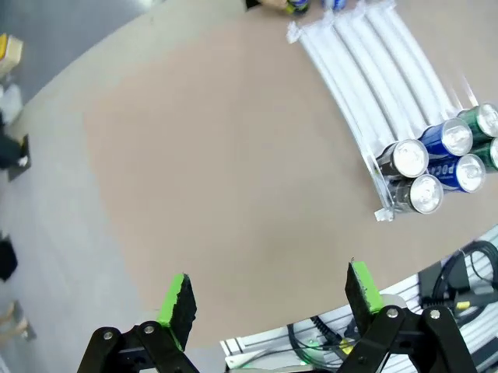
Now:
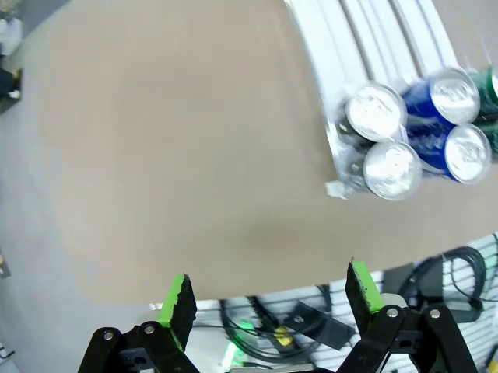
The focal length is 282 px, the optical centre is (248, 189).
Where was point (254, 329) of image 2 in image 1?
[320, 346]
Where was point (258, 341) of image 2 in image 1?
[325, 356]
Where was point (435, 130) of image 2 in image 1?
[446, 161]
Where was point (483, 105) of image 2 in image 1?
[474, 135]
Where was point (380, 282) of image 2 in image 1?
[416, 284]
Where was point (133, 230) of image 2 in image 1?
[219, 275]
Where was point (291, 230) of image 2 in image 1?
[353, 252]
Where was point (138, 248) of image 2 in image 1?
[225, 290]
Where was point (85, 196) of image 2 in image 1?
[166, 252]
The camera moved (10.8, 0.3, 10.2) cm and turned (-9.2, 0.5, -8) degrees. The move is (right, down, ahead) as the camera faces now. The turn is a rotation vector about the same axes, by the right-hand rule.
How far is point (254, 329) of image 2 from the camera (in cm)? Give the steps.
In image 1: (320, 346)
Lens distortion: too large to triangulate
Estimated depth ≈ 53.9 cm
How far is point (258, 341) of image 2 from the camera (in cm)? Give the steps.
In image 1: (325, 356)
Lens distortion: too large to triangulate
Estimated depth ≈ 54.1 cm
